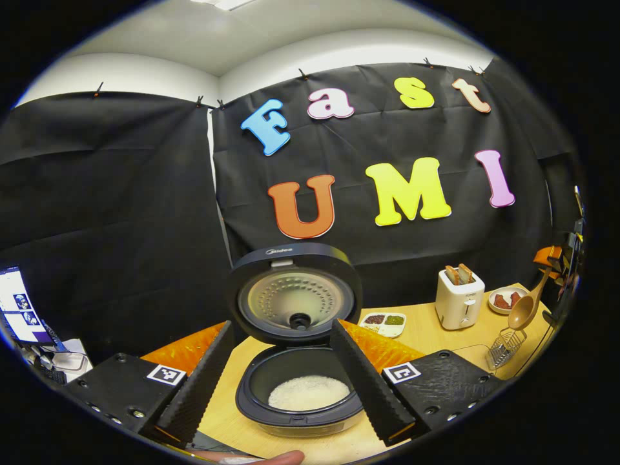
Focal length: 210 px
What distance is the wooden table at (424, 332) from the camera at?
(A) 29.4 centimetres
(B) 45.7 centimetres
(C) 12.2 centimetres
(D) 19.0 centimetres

B

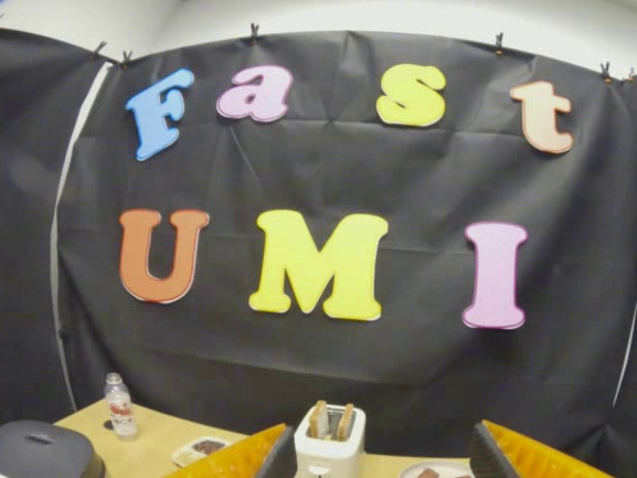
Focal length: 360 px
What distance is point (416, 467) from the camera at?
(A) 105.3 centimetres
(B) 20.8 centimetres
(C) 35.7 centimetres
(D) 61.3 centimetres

D

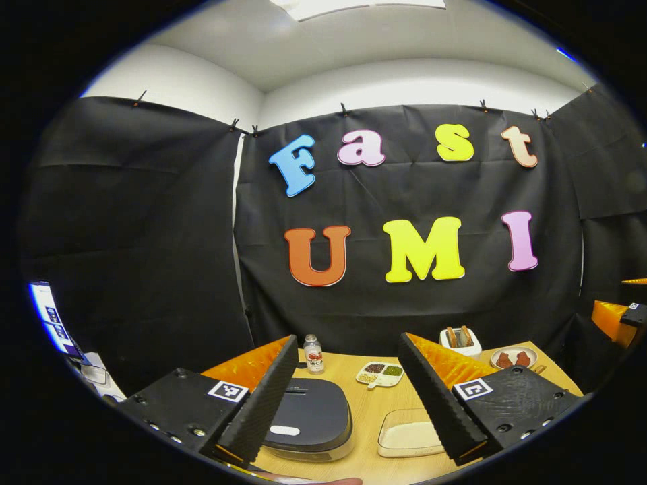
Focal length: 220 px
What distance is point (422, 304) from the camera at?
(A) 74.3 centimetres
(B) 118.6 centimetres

A

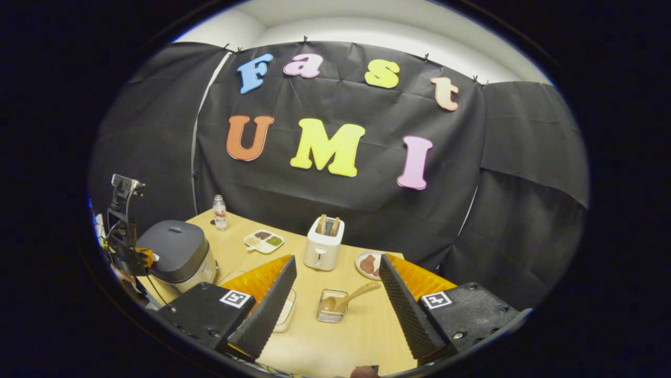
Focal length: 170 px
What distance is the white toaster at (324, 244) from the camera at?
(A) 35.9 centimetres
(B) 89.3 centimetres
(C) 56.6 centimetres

C

